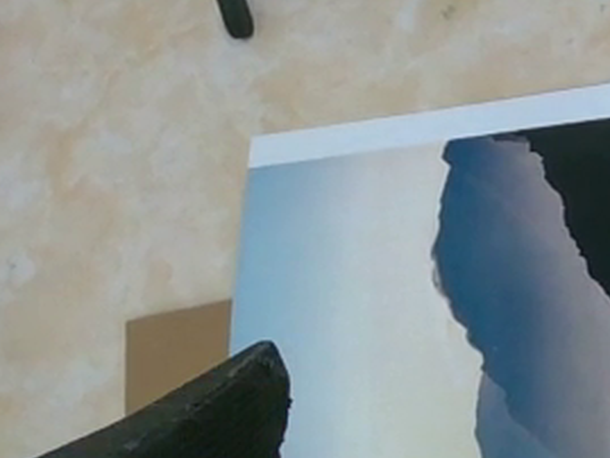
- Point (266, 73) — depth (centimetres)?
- 45.1 cm.
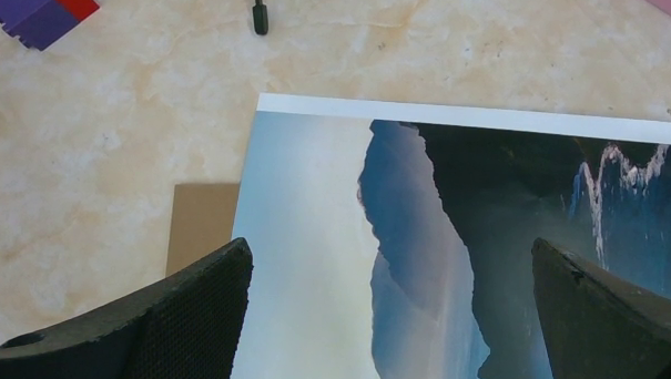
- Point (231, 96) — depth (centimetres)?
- 37.6 cm.
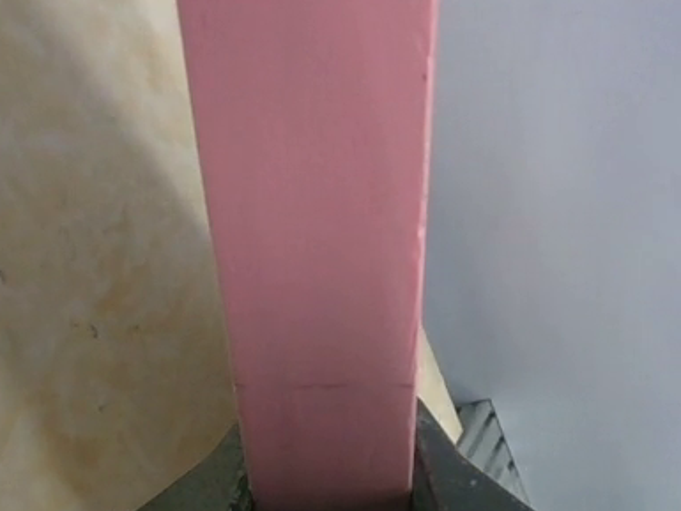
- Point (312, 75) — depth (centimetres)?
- 6.3 cm.
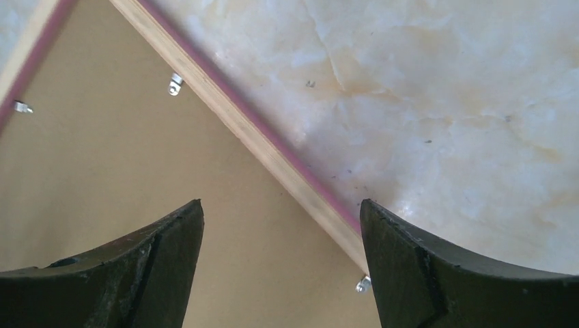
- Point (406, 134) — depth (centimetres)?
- 19.4 cm.
